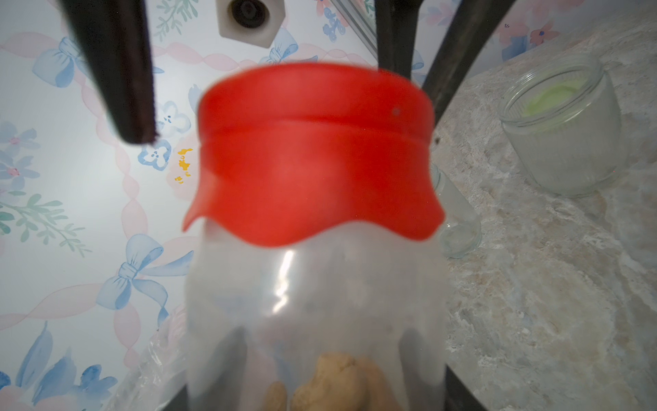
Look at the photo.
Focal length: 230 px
<question>am i right that the surface at x=265, y=308 is further from camera than the surface at x=575, y=95</question>
<answer>no</answer>
<question>So how far away from us is the surface at x=544, y=364 in this picture? Answer in a sentence.</question>
<answer>Measured from the camera, the surface at x=544, y=364 is 22 cm away.</answer>
<question>Estimate the camera's range to the surface at x=73, y=123. Answer in a sentence.</question>
<answer>Along the camera's viewing axis, the surface at x=73, y=123 is 42 cm out.</answer>
<question>How far into the scene is the surface at x=191, y=184, counting from the camera? Answer in a sentence.</question>
<answer>The scene depth at the surface at x=191, y=184 is 50 cm.</answer>
